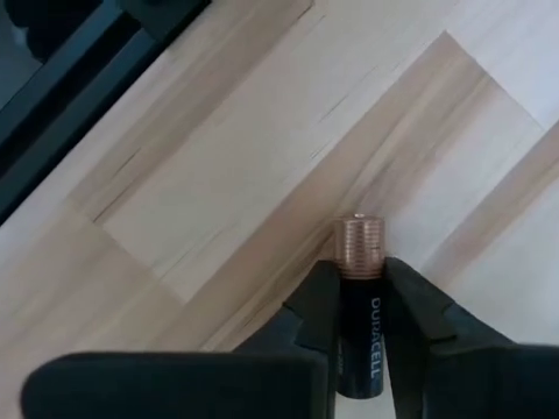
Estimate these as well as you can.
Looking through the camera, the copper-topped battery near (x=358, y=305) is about 9cm away.
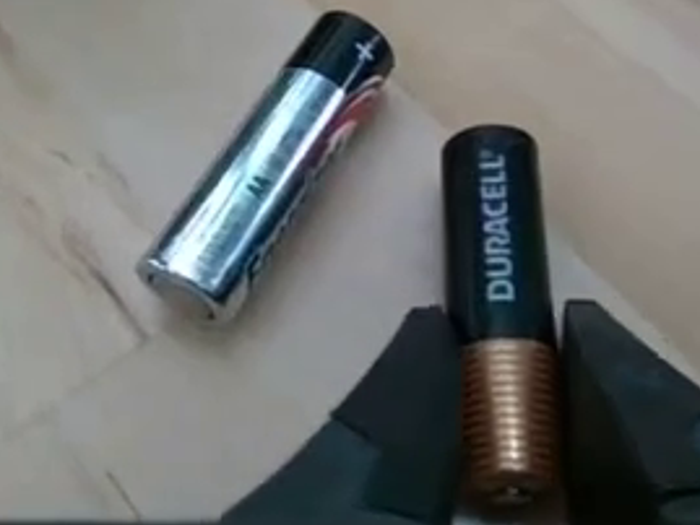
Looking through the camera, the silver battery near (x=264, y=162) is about 11cm away.
